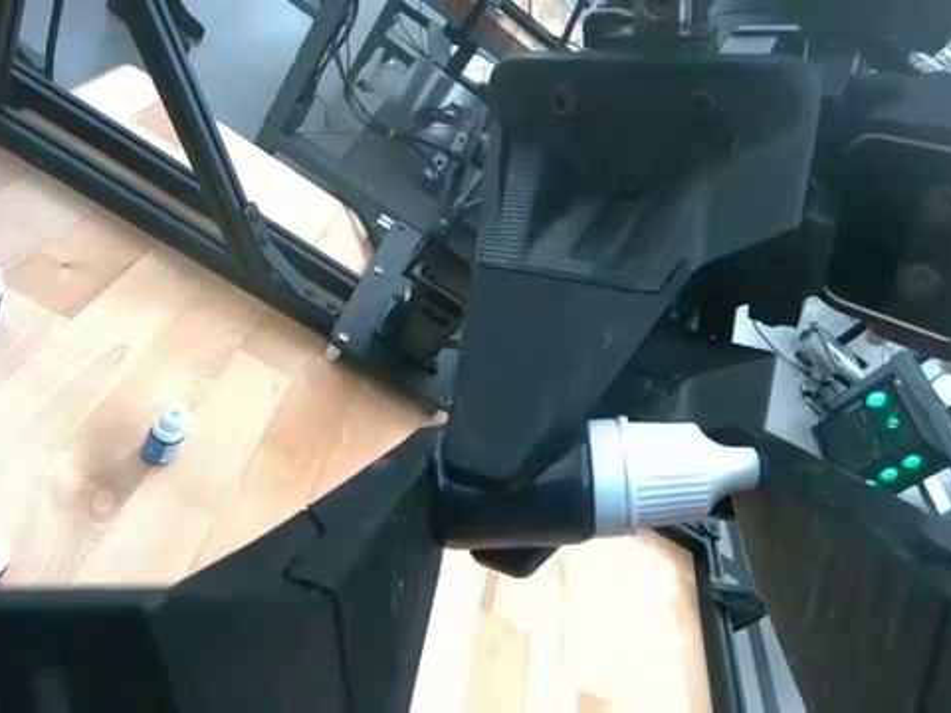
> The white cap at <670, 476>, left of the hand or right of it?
right
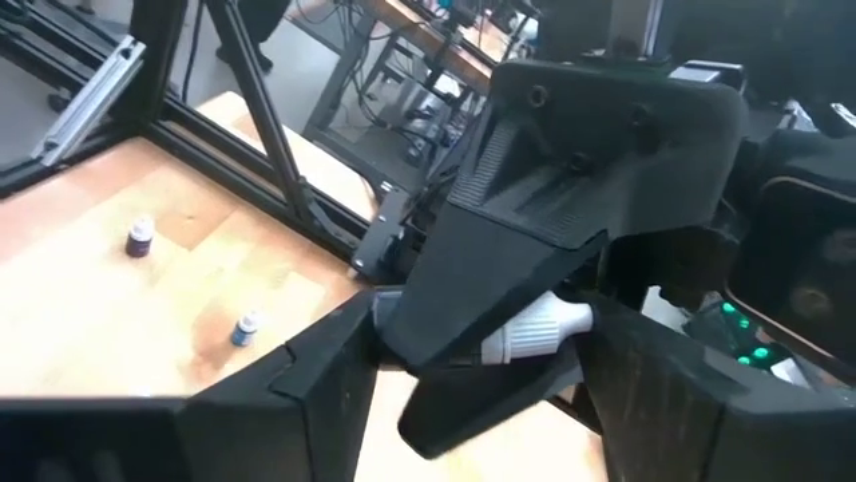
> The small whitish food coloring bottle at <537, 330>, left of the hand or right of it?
right
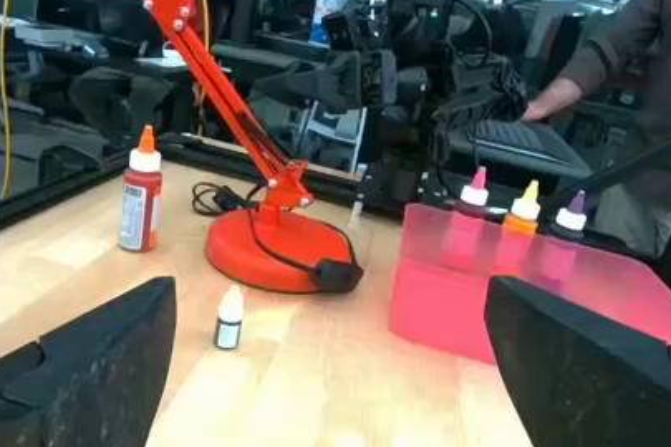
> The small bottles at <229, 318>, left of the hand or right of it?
left
